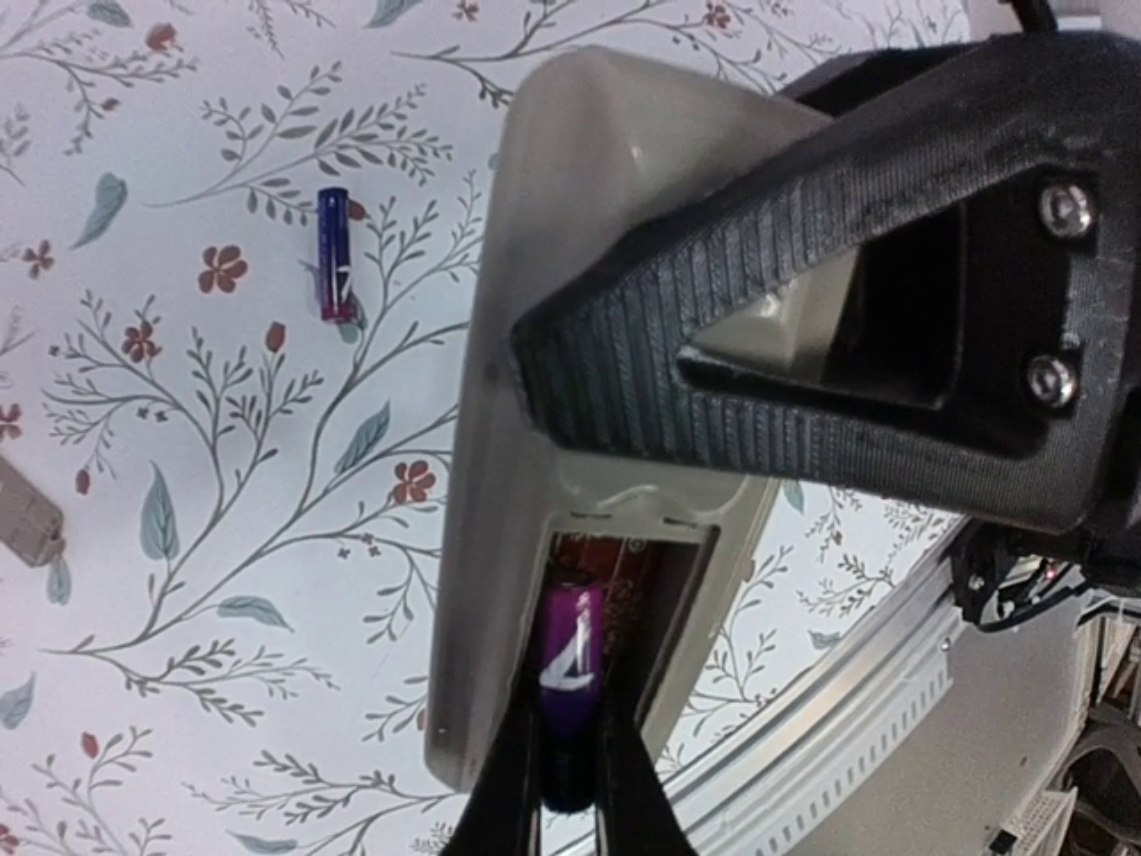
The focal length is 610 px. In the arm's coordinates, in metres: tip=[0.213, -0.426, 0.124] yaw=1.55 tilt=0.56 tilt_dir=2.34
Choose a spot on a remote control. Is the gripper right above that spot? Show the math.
Remote control: at (589, 197)
Spot straight below the gripper: (567, 733)
Gap right in the picture: about -0.009 m (measured parallel to the ground, though from here the point appears right of the landing spot)
Gap up in the picture: about 0.078 m
Picture right, in the arm's axes = (cos(yaw), sin(yaw)) = (cos(1.55), sin(1.55)) = (0.021, 1.000)
Picture up, in the arm's axes = (-sin(yaw), cos(yaw)) = (-1.000, 0.021)
Move = gap right * picture right + gap up * picture up = -0.009 * (0.021, 1.000) + 0.078 * (-1.000, 0.021) = (-0.078, -0.007) m
New position = tip + move = (0.213, -0.426) + (-0.078, -0.007) = (0.135, -0.433) m
Length of the move = sqrt((-0.078)^2 + (-0.007)^2) = 0.078 m
Lined up (within 0.02 m)? 0.078 >= 0.02, so no
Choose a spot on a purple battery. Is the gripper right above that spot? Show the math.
Purple battery: at (571, 660)
Spot straight below the gripper: (567, 733)
Gap right in the picture: about -0.002 m
Gap up in the picture: about 0.018 m
Picture right, in the arm's axes = (cos(yaw), sin(yaw)) = (cos(1.55), sin(1.55)) = (0.021, 1.000)
Picture up, in the arm's axes = (-sin(yaw), cos(yaw)) = (-1.000, 0.021)
Move = gap right * picture right + gap up * picture up = -0.002 * (0.021, 1.000) + 0.018 * (-1.000, 0.021) = (-0.018, -0.002) m
New position = tip + move = (0.213, -0.426) + (-0.018, -0.002) = (0.195, -0.428) m
Length of the move = sqrt((-0.018)^2 + (-0.002)^2) = 0.018 m
Lined up (within 0.02 m)? 0.018 < 0.02, so yes
